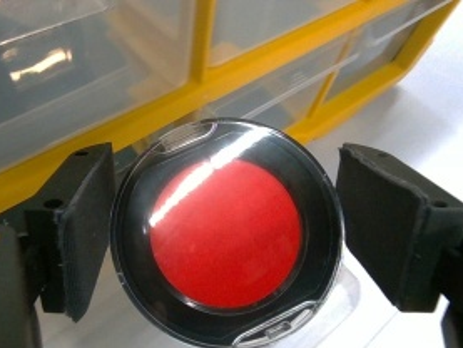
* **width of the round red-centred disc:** 3.7 centimetres
